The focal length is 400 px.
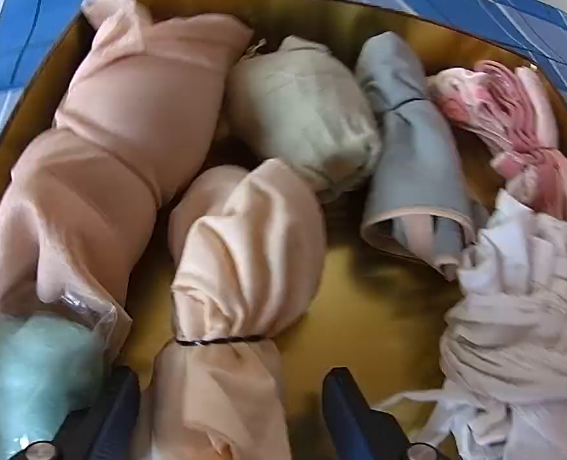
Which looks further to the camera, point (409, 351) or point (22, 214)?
point (409, 351)

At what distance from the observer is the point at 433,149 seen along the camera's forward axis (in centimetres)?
15.4

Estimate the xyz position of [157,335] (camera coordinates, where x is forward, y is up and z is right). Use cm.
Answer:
(13.5, -3.8, -4.5)

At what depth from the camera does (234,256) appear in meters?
0.107

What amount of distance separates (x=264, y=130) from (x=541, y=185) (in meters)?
0.131

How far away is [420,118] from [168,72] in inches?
4.17

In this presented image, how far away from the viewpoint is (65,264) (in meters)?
0.095

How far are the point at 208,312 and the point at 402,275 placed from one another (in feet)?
0.322

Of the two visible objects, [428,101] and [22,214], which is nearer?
[22,214]

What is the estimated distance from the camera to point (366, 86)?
0.183 m

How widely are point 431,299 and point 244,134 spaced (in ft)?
0.349

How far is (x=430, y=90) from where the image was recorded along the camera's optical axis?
8.19 inches

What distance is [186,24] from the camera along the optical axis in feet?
0.513

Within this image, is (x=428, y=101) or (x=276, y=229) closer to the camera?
(x=276, y=229)

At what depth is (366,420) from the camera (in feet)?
0.277

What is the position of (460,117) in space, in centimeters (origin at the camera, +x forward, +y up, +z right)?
(19.9, 6.2, 9.8)

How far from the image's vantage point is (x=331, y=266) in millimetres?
166

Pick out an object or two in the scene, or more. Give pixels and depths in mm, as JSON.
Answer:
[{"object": "gold tray", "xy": [363, 336], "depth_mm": 153}]
